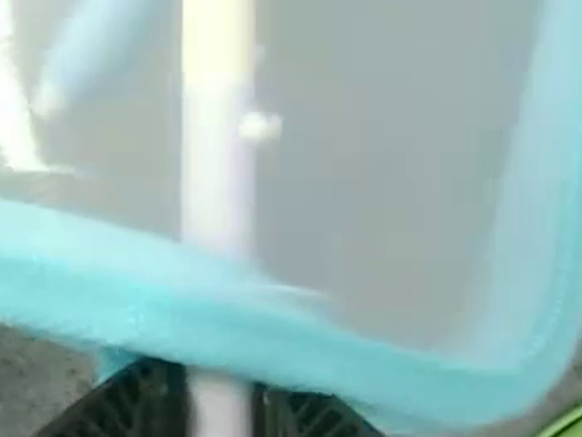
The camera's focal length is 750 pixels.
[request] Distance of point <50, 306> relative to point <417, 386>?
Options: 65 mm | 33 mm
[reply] 65 mm
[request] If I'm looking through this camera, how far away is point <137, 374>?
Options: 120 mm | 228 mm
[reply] 120 mm
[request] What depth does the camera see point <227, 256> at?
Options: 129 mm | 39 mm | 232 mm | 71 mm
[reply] 129 mm
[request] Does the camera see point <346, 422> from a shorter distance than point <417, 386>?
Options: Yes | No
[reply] Yes
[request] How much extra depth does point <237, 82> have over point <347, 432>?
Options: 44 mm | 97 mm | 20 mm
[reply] 20 mm
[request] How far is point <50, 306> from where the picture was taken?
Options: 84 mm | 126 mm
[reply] 126 mm
